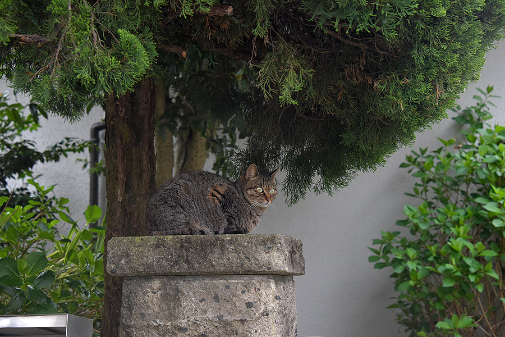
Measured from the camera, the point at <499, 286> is 313cm away.
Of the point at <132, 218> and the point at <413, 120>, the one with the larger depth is the point at <132, 218>.
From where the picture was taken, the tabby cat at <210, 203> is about 219cm away.
